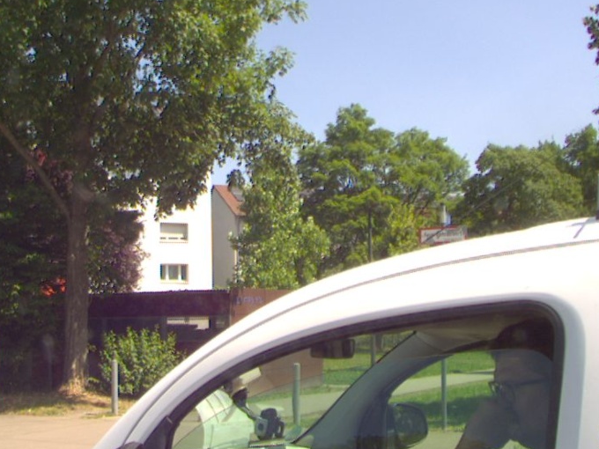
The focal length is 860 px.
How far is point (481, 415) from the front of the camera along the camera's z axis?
74.0 inches

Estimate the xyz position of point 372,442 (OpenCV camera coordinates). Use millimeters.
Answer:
(277, 812, 3346)

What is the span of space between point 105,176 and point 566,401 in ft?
47.2

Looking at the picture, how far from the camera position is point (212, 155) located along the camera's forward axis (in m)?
16.4

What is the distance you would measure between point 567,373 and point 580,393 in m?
0.11

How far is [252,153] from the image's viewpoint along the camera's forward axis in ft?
62.3

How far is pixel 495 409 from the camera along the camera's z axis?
6.28 ft

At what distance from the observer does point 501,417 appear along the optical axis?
6.17 ft

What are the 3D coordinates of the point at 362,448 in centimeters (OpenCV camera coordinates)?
(24, 85, 342)

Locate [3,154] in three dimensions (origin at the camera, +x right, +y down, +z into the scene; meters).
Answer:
(-5.31, -1.22, 15.16)

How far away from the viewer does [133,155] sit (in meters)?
16.3

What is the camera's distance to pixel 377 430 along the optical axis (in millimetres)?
3347

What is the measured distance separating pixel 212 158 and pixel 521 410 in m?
14.8

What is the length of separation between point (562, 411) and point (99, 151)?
46.8ft

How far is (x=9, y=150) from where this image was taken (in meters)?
15.9

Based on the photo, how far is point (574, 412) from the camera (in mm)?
1845
